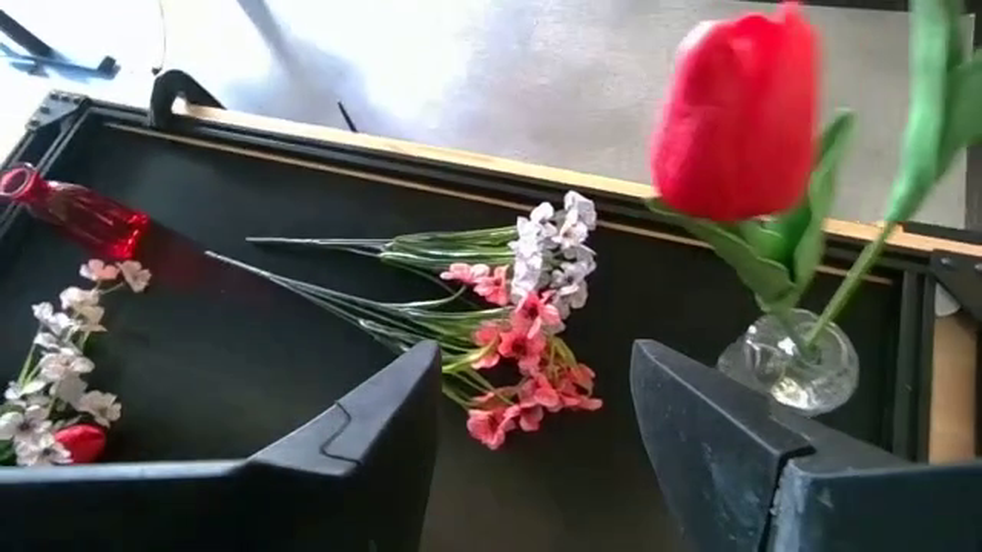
What two moves in the plane perpendicular to the gripper's axis would put the TCP in line with the red tulip at [734, 132] (mm)?
=> right 37 mm / up 48 mm
Compute the distance along the gripper's forward axis from the finger tips to the green stem at [864, 262]. Report lengths in mm.
=> 120 mm
how far is the green stem at [864, 262] off the gripper centerline, left or right (mm)?
=> right 157 mm
Looking down the gripper's axis, how far ahead of the tips is the red tulip at [734, 132] (mm)?
=> 9 mm
